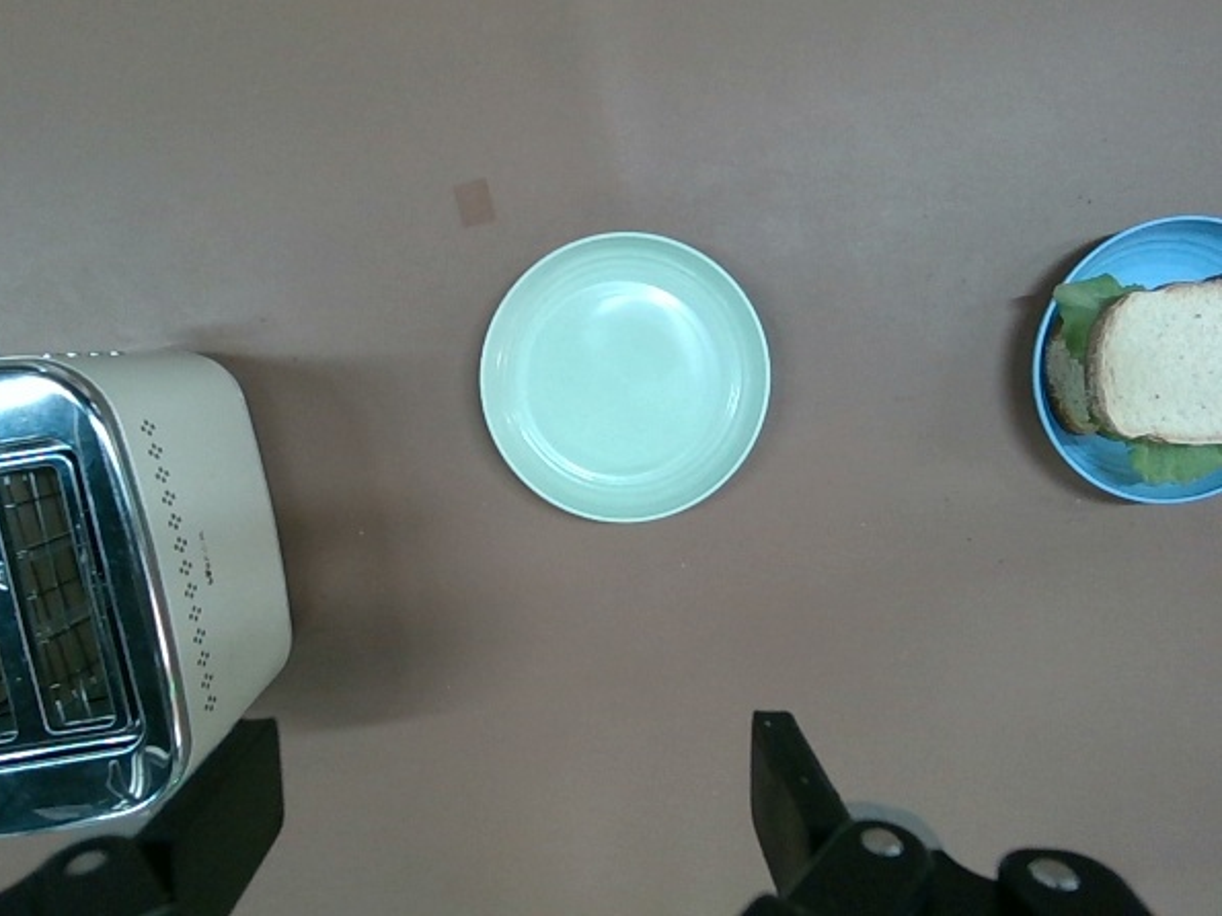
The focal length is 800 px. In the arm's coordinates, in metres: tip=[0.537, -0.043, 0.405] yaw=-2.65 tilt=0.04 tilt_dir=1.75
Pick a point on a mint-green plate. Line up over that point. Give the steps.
Mint-green plate: at (627, 360)
Spot straight below the gripper: (564, 446)
Error right in the image ~ 0.046 m
Error up in the image ~ 0.060 m
Image right, in the arm's axes = (cos(yaw), sin(yaw)) = (cos(-2.65), sin(-2.65)) = (-0.882, -0.472)
Image up, in the arm's axes = (-sin(yaw), cos(yaw)) = (0.472, -0.882)
Move = error right * image right + error up * image up = 0.046 * (-0.882, -0.472) + 0.060 * (0.472, -0.882) = (-0.012, -0.075) m
New position = tip + move = (0.537, -0.043) + (-0.012, -0.075) = (0.525, -0.118) m
Length of the move = sqrt((-0.012)**2 + (-0.075)**2) = 0.076 m
Lined up already (within 0.02 m)? 0.076 >= 0.02, so no
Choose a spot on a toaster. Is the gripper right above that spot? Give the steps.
Toaster: at (101, 619)
Spot straight below the gripper: (564, 446)
Error right in the image ~ -0.236 m
Error up in the image ~ -0.061 m
Image right, in the arm's axes = (cos(yaw), sin(yaw)) = (cos(-2.65), sin(-2.65)) = (-0.882, -0.472)
Image up, in the arm's axes = (-sin(yaw), cos(yaw)) = (0.472, -0.882)
Move = error right * image right + error up * image up = -0.236 * (-0.882, -0.472) + (-0.061) * (0.472, -0.882) = (0.179, 0.165) m
New position = tip + move = (0.537, -0.043) + (0.179, 0.165) = (0.716, 0.122) m
Length of the move = sqrt(0.179**2 + 0.165**2) = 0.243 m
Lined up (within 0.02 m)? 0.243 >= 0.02, so no
